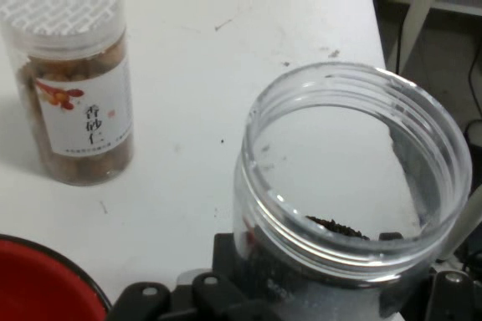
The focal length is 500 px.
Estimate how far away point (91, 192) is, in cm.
33.1
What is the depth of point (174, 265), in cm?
30.6
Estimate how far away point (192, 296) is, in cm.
14.3
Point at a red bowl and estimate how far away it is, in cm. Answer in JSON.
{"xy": [33, 309], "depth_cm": 24.8}
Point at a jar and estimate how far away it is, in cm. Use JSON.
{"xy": [66, 45], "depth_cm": 24.4}
